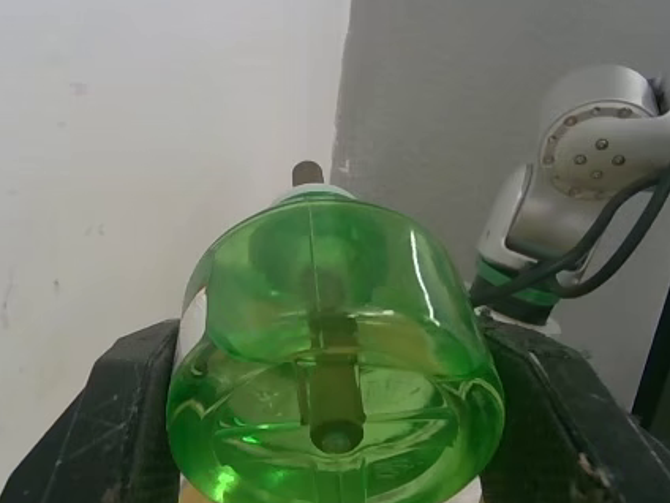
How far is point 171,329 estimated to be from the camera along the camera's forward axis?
8.8 centimetres

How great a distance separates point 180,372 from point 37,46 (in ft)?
0.63

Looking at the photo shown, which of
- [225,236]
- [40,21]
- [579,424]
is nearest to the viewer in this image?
[579,424]

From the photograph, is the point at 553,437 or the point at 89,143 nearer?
the point at 553,437

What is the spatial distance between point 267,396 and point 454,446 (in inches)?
0.98

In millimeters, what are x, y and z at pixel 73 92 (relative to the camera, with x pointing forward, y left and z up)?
(244, 105, 64)

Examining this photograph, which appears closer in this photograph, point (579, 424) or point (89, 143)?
point (579, 424)

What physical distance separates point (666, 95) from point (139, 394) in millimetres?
299

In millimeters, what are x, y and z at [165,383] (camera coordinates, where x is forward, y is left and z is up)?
(76, 21, -17)

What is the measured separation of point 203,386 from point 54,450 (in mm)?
18

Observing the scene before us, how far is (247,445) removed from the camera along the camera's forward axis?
0.248 feet

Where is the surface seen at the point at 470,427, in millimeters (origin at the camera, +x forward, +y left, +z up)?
(77, -16, -22)

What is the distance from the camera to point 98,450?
62 mm

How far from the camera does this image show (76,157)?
25.2cm

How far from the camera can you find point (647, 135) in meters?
0.30

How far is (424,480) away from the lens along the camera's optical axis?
0.269 feet

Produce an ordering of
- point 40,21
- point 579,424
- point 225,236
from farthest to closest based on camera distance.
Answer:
1. point 40,21
2. point 225,236
3. point 579,424

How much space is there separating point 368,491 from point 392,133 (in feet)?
1.88

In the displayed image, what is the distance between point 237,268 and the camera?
0.08 metres

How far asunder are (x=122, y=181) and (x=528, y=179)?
20.7 cm

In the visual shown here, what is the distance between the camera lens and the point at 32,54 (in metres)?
0.22

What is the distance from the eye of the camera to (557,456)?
6.8cm

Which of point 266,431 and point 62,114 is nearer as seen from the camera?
point 266,431
